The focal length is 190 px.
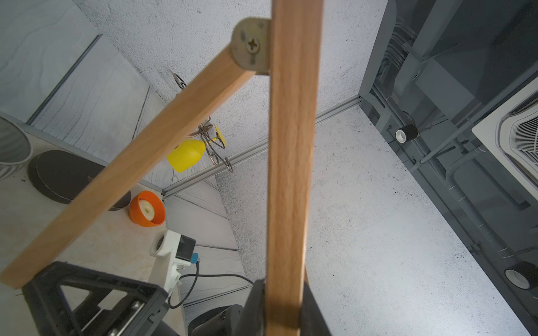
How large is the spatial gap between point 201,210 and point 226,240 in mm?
154

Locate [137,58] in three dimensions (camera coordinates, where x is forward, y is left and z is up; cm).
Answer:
(41.6, 30.7, 24.9)

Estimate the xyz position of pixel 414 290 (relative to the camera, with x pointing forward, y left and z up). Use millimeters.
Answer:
(622, -461, -349)

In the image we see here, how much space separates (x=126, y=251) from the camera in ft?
1.662

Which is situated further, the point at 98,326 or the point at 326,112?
the point at 326,112

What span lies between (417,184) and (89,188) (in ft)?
2.936

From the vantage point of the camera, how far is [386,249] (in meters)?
0.666

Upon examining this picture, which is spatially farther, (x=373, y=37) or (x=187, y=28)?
(x=373, y=37)

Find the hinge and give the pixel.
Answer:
(250, 44)

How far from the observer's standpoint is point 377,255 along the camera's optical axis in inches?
26.17

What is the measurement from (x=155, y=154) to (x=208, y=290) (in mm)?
736

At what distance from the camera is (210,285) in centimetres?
68.6

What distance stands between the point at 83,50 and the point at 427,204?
104.6 centimetres

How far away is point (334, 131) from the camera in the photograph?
834 millimetres

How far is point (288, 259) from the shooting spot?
6.2 cm

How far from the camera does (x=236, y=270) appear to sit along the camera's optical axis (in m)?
0.702

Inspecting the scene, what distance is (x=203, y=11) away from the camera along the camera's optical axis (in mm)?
397
